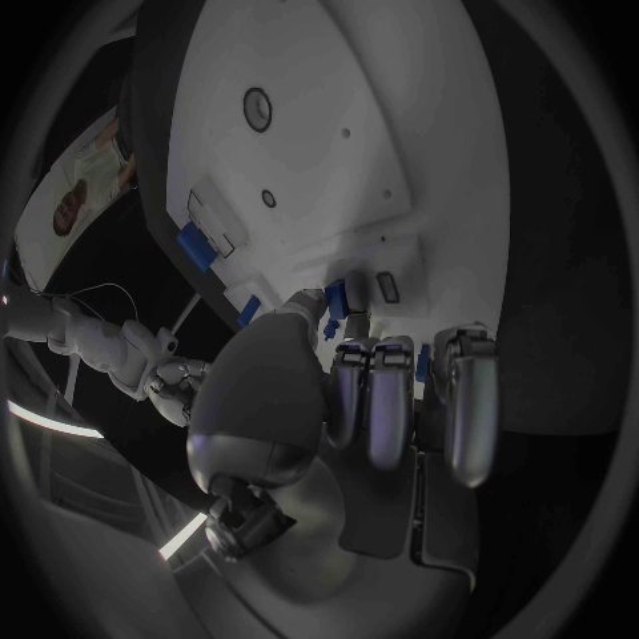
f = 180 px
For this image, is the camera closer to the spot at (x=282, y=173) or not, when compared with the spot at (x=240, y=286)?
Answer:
yep
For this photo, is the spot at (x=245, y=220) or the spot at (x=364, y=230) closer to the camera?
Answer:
spot at (x=364, y=230)
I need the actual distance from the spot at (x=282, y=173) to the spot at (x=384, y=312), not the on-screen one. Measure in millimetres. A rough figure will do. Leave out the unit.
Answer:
112
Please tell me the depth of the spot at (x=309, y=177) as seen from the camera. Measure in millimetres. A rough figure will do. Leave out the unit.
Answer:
94
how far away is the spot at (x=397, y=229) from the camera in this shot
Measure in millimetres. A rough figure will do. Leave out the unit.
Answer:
100
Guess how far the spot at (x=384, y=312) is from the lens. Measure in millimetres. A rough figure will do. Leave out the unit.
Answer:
144
